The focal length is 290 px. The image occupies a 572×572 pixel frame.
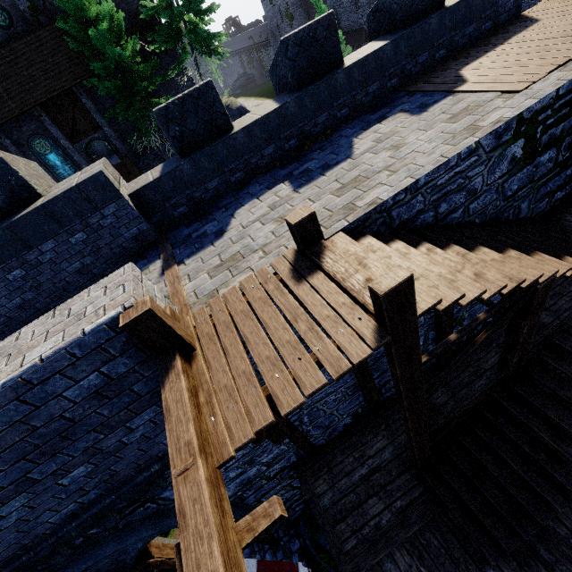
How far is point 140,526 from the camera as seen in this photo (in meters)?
5.96

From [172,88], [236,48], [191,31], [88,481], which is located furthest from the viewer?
[236,48]

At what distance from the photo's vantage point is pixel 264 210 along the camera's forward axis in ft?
18.0

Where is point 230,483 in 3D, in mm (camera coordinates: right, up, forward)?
(-1338, -4743, 6852)

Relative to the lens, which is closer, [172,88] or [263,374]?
[263,374]

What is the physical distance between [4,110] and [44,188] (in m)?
21.1

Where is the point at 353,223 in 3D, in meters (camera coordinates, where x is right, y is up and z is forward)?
(1.00, 0.92, 4.24)

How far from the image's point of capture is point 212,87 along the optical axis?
5758 millimetres

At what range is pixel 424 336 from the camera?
712 centimetres

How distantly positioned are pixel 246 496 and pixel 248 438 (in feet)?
22.2

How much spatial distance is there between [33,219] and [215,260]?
11.3ft

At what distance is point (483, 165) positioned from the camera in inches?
189

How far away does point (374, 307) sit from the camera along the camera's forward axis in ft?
8.74

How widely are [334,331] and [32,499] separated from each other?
4.54 meters

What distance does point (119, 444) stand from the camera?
153 inches

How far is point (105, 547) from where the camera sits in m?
5.71

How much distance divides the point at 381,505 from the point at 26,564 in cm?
666

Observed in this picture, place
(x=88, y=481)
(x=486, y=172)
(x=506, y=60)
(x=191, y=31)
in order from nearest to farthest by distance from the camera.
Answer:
(x=88, y=481), (x=486, y=172), (x=506, y=60), (x=191, y=31)

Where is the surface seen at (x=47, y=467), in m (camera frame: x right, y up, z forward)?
(-2.97, -2.27, 3.57)

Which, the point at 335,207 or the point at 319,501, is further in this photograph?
the point at 319,501

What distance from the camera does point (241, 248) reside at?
191 inches

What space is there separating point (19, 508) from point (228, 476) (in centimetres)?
393
